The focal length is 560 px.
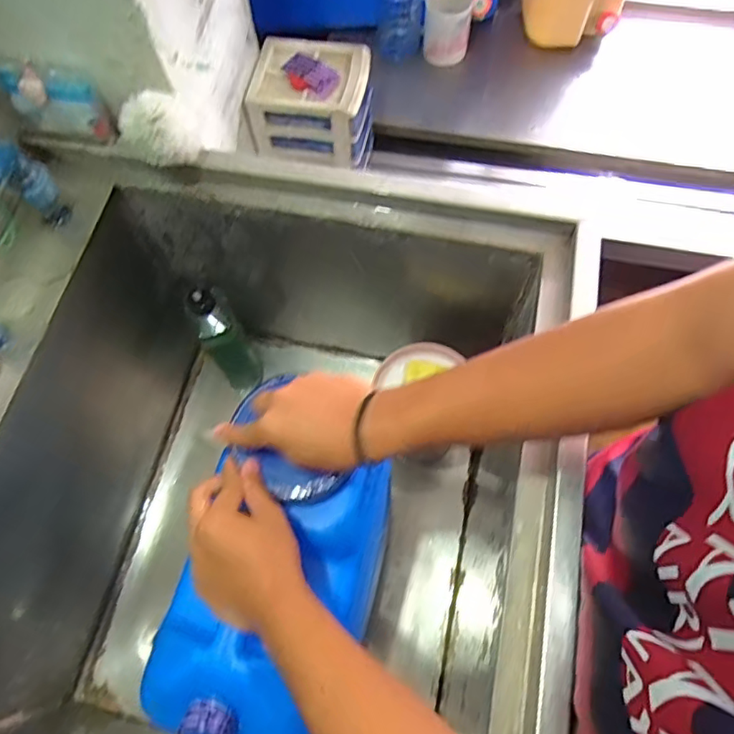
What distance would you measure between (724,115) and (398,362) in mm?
889

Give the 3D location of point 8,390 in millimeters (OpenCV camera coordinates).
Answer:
(-371, 24, 576)

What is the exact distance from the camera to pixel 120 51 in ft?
1.86

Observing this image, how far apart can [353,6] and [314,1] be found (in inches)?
3.06

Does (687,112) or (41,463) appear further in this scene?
(687,112)

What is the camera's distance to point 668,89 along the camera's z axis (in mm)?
1046

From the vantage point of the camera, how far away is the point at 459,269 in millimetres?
681

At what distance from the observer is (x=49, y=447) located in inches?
34.70

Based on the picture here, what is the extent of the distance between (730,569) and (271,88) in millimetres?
779

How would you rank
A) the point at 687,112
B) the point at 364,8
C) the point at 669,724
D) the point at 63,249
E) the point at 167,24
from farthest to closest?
the point at 687,112
the point at 364,8
the point at 63,249
the point at 167,24
the point at 669,724

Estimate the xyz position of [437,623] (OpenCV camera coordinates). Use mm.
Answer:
(101, 368, 799)

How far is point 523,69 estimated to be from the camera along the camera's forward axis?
99.1 centimetres

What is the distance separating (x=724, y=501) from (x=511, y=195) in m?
0.71

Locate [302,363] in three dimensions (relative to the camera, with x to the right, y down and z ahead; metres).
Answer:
(-0.113, -0.006, 0.969)

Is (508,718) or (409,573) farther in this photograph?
(409,573)

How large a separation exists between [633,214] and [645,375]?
61.5 cm

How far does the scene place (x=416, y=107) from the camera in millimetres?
1104

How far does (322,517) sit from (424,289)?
1.229 feet

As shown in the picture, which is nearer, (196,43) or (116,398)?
(196,43)

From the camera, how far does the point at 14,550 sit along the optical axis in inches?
34.63

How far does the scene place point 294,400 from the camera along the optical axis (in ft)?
1.45

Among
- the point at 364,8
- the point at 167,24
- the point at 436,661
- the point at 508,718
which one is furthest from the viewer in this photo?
the point at 364,8

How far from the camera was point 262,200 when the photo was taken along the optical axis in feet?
2.11
